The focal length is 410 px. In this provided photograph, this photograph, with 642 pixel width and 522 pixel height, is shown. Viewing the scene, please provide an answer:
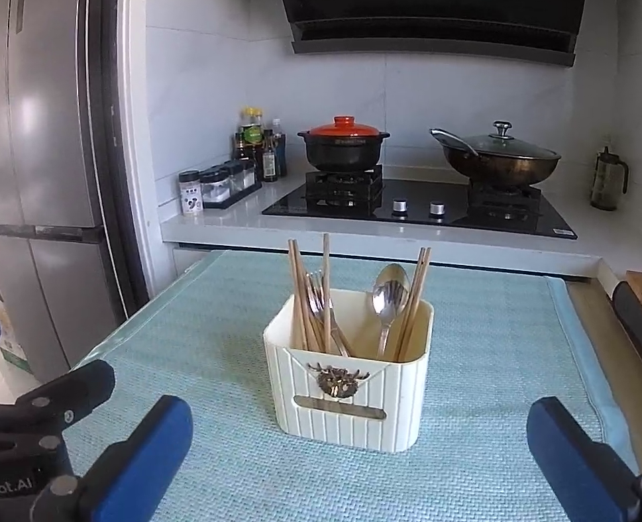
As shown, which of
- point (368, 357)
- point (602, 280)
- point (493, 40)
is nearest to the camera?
point (368, 357)

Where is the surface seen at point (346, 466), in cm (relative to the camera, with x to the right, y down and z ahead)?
(2.2, 20.8, 37.7)

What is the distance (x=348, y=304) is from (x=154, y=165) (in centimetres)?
69.0

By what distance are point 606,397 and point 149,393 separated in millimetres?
603

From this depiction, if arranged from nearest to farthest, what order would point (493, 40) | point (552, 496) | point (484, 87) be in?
point (552, 496) < point (493, 40) < point (484, 87)

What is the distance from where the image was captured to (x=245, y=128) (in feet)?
4.13

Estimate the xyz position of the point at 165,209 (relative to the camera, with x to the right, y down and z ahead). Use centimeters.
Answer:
(-39.7, -13.2, 98.0)

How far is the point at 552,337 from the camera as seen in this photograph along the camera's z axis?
0.55m

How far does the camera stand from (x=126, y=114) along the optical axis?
80.5 centimetres

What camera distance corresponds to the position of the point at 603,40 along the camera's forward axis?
3.030 feet

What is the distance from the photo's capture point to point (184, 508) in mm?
328

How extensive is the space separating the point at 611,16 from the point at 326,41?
940 millimetres

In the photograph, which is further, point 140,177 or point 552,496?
point 140,177

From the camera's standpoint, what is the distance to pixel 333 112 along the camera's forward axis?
130.1 centimetres

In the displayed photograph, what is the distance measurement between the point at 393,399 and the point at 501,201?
736 millimetres

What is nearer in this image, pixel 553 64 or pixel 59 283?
pixel 553 64

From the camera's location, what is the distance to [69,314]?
3.833 feet

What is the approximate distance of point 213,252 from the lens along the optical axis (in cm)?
92.2

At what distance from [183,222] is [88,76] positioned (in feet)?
1.47

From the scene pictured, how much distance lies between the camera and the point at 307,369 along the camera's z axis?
371 mm

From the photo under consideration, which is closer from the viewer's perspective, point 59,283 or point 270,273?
point 270,273

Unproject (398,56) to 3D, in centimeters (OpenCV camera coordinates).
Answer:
(23.5, -65.7, 117.1)

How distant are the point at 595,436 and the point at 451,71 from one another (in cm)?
112.7
